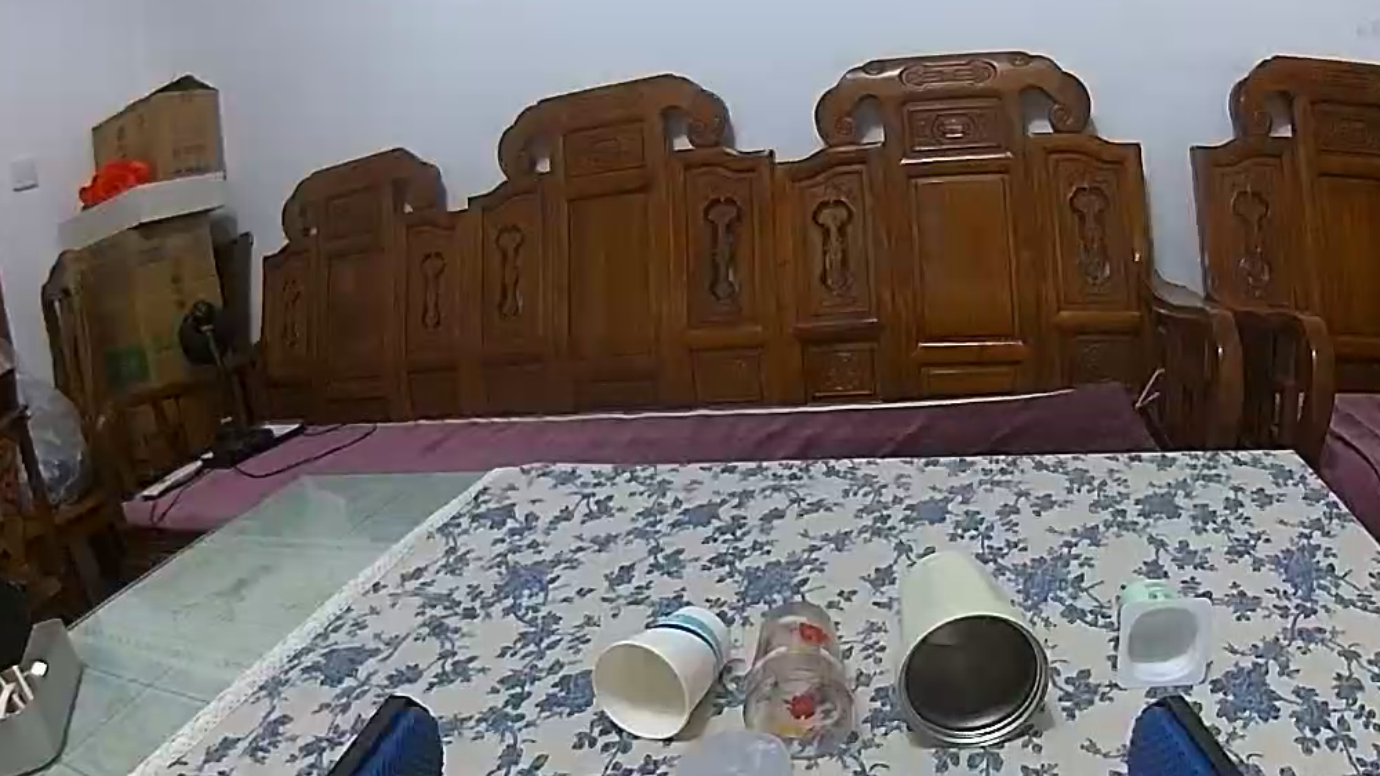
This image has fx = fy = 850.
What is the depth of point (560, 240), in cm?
172.3
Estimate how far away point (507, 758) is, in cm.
52.2
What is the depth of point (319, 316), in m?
1.906
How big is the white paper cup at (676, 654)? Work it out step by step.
Actual size ≈ 10.1 cm
Endpoints: (612, 720), (716, 615)
Size in pixels = √((716 - 612)² + (720 - 615)²) = 148 px
